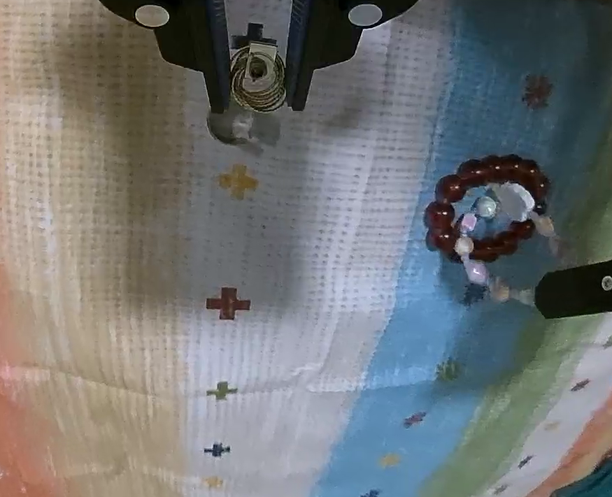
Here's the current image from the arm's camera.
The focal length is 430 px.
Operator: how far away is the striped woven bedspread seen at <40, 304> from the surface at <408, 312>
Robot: 192 mm
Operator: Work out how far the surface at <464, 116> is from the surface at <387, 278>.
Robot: 87 mm
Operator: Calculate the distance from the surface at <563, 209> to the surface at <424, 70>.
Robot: 131 mm
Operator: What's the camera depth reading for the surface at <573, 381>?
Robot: 333 mm
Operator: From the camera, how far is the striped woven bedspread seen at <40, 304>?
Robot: 181 mm
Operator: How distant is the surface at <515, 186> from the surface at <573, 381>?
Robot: 246 mm
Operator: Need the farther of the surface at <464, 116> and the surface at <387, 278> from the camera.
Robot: the surface at <387, 278>
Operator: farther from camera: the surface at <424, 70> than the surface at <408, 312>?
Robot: no
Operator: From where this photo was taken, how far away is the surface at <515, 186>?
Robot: 208 mm
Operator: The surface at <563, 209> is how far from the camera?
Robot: 226 mm
